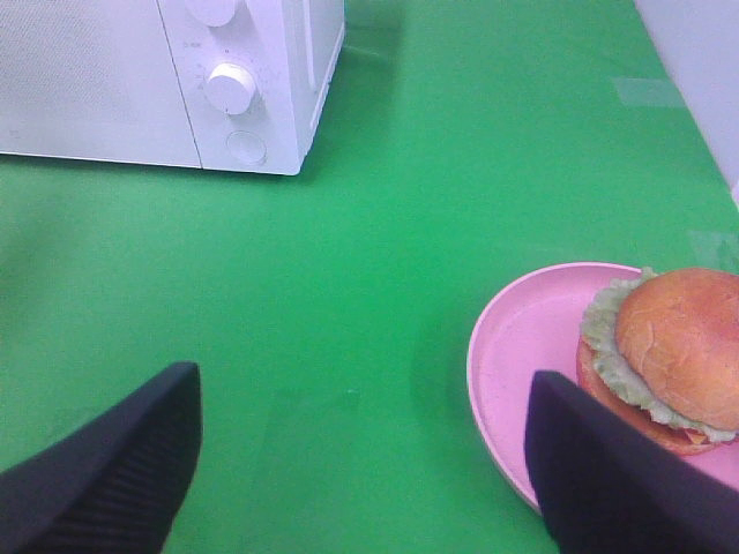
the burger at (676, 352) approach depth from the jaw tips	18.3 cm
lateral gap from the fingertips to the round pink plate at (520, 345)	right by 11.5 cm
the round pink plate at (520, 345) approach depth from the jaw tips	26.6 cm
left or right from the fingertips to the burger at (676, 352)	right
